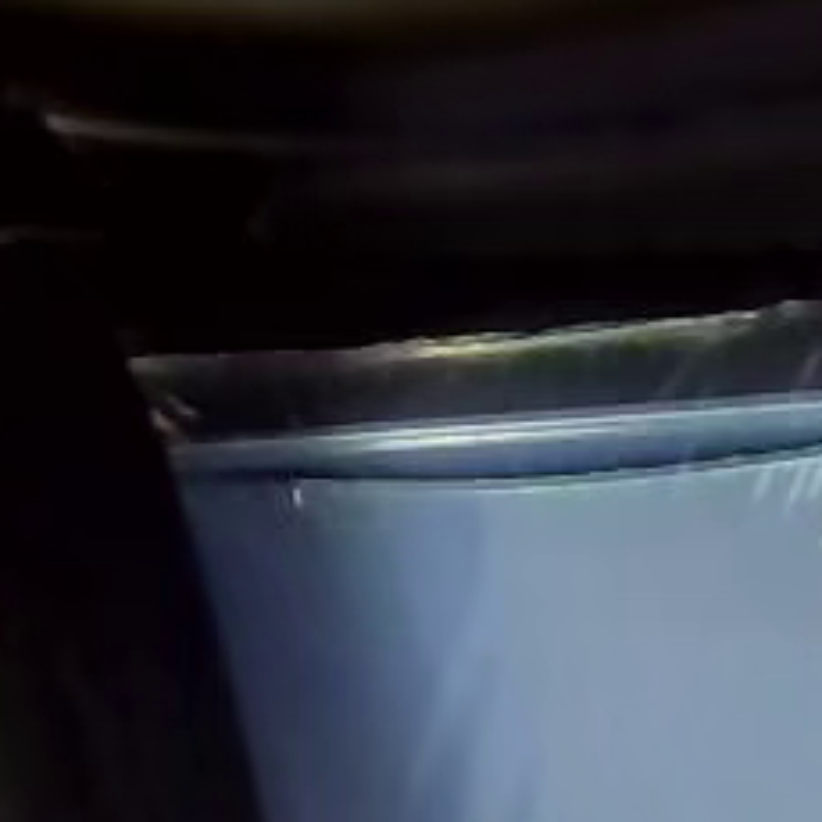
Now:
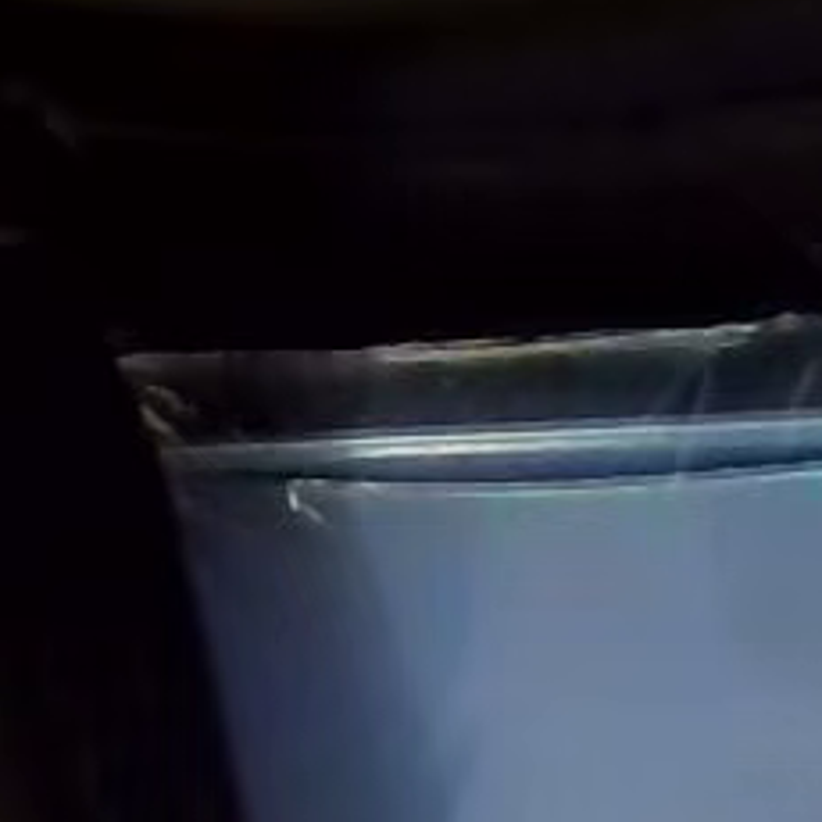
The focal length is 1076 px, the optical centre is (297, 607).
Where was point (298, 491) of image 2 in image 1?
moved
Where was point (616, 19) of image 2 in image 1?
on the gripper
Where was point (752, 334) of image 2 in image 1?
on the gripper
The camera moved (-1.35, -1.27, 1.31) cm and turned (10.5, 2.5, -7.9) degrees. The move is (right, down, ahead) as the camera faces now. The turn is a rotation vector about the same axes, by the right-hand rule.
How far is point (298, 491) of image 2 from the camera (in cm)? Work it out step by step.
In image 1: it moved, so can't triangulate
Depth by eye ~ 7.2 cm
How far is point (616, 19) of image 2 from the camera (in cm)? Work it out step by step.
In image 1: it moves with the camera, so can't triangulate
Depth by eye ~ 4.6 cm
